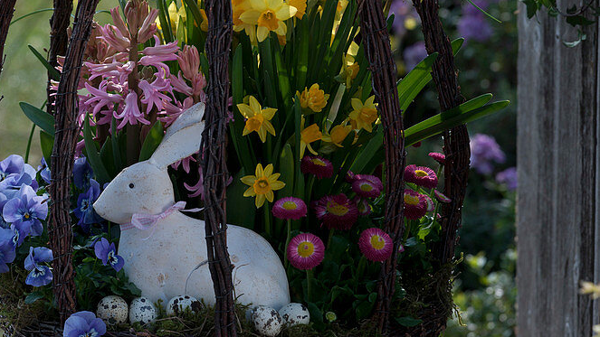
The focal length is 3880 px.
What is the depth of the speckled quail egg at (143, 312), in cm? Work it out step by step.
Edge pixels: (128, 311), (158, 311)
Real span ≈ 2.9 cm
Apparent span = 158 - 128 = 30 px
Distance = focal length · real span / apparent span = 3880 · 2.9 / 30 = 375.1 cm
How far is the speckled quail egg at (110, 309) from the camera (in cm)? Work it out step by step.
Edge pixels: (96, 310), (128, 310)
Real span ≈ 3.2 cm
Apparent span = 128 - 96 = 32 px
Distance = focal length · real span / apparent span = 3880 · 3.2 / 32 = 388.0 cm
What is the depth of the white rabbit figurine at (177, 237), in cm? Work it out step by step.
Edge pixels: (180, 113), (277, 309)
Real span ≈ 21.5 cm
Apparent span = √((277 - 180)² + (309 - 113)²) = 219 px
Distance = focal length · real span / apparent span = 3880 · 21.5 / 219 = 380.9 cm
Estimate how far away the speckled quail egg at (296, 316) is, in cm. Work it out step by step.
Edge pixels: (279, 314), (309, 314)
Real span ≈ 3.0 cm
Apparent span = 309 - 279 = 30 px
Distance = focal length · real span / apparent span = 3880 · 3.0 / 30 = 388.0 cm
